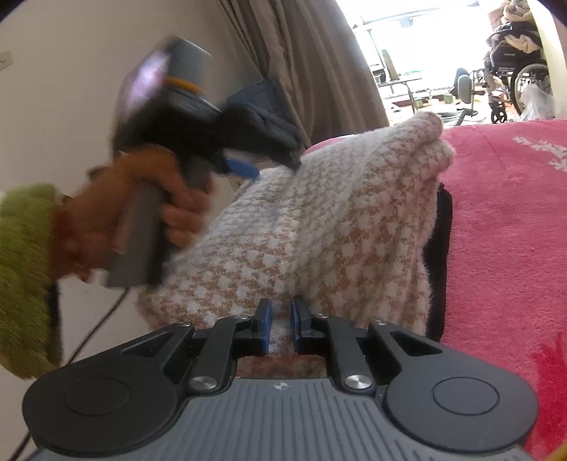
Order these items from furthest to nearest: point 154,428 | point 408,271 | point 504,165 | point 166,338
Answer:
point 504,165 → point 408,271 → point 166,338 → point 154,428

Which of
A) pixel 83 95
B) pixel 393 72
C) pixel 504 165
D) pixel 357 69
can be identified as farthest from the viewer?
pixel 393 72

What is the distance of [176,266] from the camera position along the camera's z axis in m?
0.18

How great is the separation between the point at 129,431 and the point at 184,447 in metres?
0.01

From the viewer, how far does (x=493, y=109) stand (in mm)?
1151

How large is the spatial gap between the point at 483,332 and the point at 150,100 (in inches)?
10.62

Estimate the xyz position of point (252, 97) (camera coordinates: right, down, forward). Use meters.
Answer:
(-0.154, -0.678, 1.095)

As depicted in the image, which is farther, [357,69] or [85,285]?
[357,69]

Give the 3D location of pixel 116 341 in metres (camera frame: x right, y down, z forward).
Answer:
(-0.587, 0.342, 0.732)

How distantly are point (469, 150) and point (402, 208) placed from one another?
28.1 cm

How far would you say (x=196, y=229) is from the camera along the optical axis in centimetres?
19.0

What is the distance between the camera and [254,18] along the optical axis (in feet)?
3.02

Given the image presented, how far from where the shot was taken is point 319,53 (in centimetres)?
99.4

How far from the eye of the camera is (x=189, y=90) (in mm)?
145

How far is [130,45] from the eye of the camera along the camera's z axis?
0.71 metres

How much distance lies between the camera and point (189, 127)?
157 mm

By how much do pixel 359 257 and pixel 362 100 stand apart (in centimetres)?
121.8

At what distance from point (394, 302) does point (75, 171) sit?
3.052 feet

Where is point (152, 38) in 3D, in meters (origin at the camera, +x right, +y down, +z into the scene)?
(-0.584, -0.899, 0.781)

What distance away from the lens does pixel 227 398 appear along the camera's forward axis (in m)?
0.05

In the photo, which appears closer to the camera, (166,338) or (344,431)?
(344,431)

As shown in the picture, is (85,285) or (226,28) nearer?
(85,285)

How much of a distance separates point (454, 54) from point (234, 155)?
2656mm
